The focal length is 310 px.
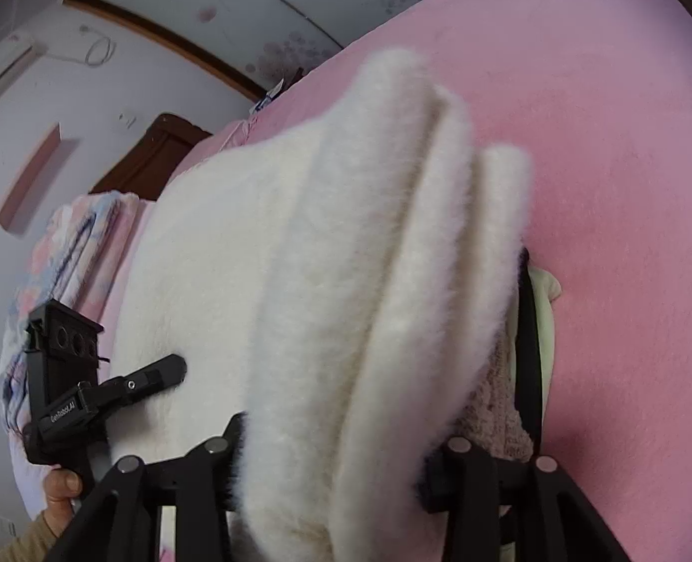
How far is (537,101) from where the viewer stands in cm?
22.2

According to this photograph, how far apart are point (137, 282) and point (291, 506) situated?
22.1 cm

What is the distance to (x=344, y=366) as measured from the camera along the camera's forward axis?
7.1 cm

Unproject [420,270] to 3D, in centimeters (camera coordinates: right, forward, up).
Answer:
(1.9, 7.9, 0.3)

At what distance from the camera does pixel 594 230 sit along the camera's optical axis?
0.501ft

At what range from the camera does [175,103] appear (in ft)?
4.218

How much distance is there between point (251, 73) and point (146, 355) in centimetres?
198.6

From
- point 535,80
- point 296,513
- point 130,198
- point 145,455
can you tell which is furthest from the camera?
point 130,198

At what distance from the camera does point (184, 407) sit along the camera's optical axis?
144mm

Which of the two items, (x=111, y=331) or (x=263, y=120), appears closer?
(x=111, y=331)

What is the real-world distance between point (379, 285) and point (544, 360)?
0.135 meters

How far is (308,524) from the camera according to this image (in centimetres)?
6.0

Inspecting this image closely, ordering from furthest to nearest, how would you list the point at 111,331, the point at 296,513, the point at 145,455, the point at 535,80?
the point at 111,331 → the point at 535,80 → the point at 145,455 → the point at 296,513

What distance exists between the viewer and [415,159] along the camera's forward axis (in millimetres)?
89

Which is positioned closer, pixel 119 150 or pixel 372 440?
pixel 372 440

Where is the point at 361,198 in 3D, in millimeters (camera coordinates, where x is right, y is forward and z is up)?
(4, 82, 23)

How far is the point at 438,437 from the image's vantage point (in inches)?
3.16

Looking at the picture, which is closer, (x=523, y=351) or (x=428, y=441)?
(x=428, y=441)

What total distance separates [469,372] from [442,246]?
0.128 feet

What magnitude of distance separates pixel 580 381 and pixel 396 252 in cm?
14.1

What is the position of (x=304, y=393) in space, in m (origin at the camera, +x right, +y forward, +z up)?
(-0.010, 0.069, -0.027)

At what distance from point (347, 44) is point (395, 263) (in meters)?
1.773

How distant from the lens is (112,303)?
1.630 ft
